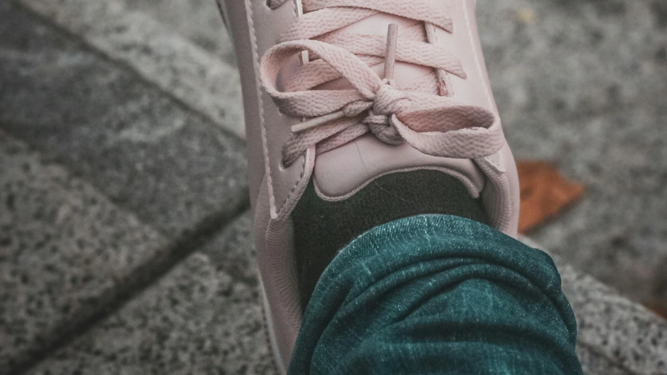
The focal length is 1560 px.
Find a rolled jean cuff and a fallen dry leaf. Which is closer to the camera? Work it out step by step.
Rolled jean cuff: pixel (420, 273), depth ≈ 51.9 cm
Fallen dry leaf: pixel (543, 193), depth ≈ 69.9 cm
Compare the depths: 51.9 < 69.9
Answer: rolled jean cuff
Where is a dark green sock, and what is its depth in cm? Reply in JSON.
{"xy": [370, 213], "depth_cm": 56.0}
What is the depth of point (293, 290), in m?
0.57
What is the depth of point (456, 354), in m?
0.49
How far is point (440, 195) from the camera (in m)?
0.57
